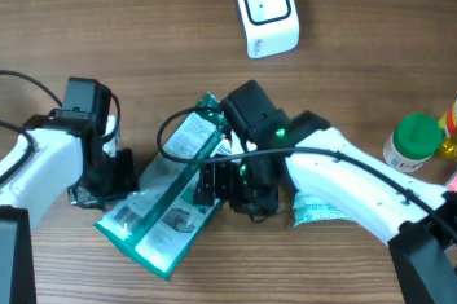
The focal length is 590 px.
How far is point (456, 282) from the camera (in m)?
0.465
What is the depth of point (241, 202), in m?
0.792
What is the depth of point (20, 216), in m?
0.468
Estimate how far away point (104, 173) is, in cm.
77.8
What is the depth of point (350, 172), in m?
0.556
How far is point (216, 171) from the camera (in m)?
0.791
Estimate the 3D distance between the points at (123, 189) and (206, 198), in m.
0.119
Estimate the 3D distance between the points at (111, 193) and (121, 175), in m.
0.028
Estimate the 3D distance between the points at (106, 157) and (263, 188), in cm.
21.3
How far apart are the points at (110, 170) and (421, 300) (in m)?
0.455
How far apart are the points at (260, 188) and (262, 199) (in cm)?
5.4
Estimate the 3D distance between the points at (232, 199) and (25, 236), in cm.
35.8
